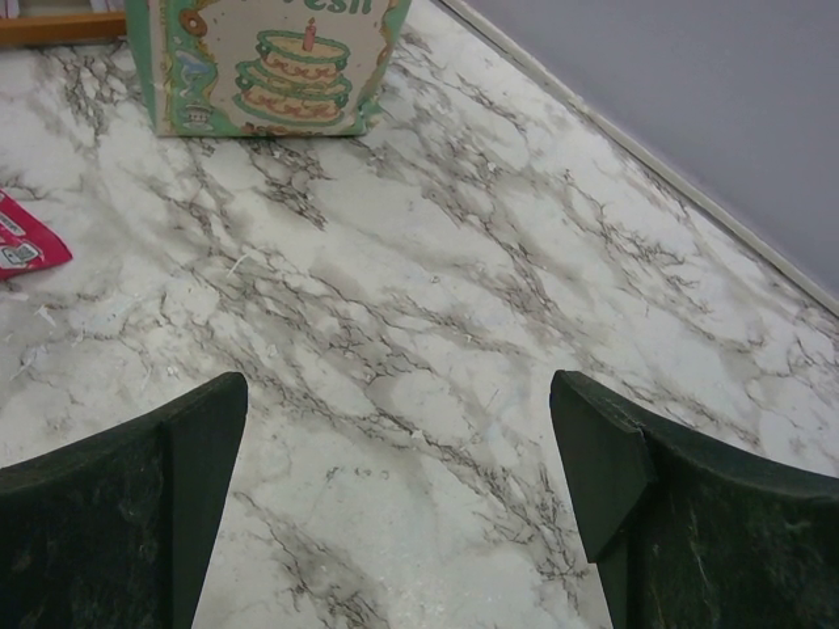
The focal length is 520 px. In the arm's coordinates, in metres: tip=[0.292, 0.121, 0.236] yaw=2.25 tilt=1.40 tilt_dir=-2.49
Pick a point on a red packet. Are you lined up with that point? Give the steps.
Red packet: at (30, 248)
Spot straight below the gripper: (339, 509)
Offset right in the image ≈ -0.235 m
Offset up in the image ≈ 0.170 m
Image right, in the arm's axes = (cos(yaw), sin(yaw)) = (cos(2.25), sin(2.25)) = (-0.628, 0.778)
Image up, in the arm's axes = (-sin(yaw), cos(yaw)) = (-0.778, -0.628)
Move = offset right × image right + offset up × image up = -0.235 × (-0.628, 0.778) + 0.170 × (-0.778, -0.628) = (0.015, -0.290) m
New position = tip + move = (0.292, 0.121) + (0.015, -0.290) = (0.307, -0.169) m
Length of the move = √(0.015² + (-0.290)²) = 0.290 m
Lined up (within 0.02 m)? 0.290 ≥ 0.02, so no
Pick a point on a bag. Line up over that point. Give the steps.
Bag: at (226, 66)
Spot straight below the gripper: (339, 509)
Offset right in the image ≈ -0.113 m
Offset up in the image ≈ 0.299 m
Image right, in the arm's axes = (cos(yaw), sin(yaw)) = (cos(2.25), sin(2.25)) = (-0.628, 0.778)
Image up, in the arm's axes = (-sin(yaw), cos(yaw)) = (-0.778, -0.628)
Move = offset right × image right + offset up × image up = -0.113 × (-0.628, 0.778) + 0.299 × (-0.778, -0.628) = (-0.162, -0.276) m
New position = tip + move = (0.292, 0.121) + (-0.162, -0.276) = (0.130, -0.155) m
Length of the move = √((-0.162)² + (-0.276)²) = 0.320 m
Lined up already (within 0.02 m)? 0.320 ≥ 0.02, so no
